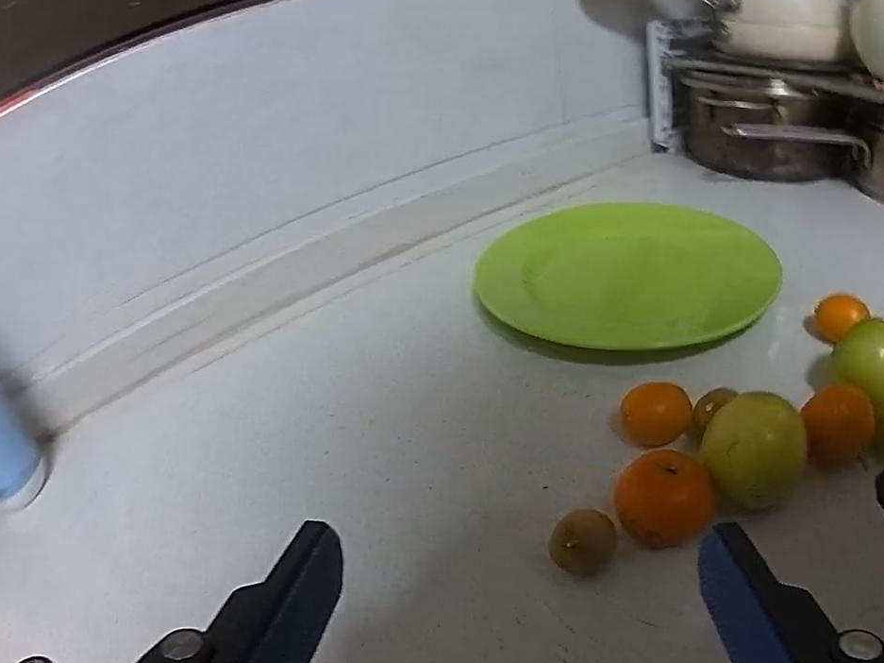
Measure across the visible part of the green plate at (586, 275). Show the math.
True size ≈ 22.0 cm
Edge pixels: (475, 277), (781, 277)
Apparent size = 781 − 475 = 306 px
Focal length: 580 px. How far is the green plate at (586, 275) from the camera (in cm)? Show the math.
Distance = focal length × true size ÷ apparent size = 580 × 22.0 ÷ 306 = 41.7 cm
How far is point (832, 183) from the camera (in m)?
0.562
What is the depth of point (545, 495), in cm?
27.3
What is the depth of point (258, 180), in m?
0.420
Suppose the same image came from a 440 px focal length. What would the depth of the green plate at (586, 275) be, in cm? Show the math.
Distance = focal length × true size ÷ apparent size = 440 × 22.0 ÷ 306 = 31.6 cm
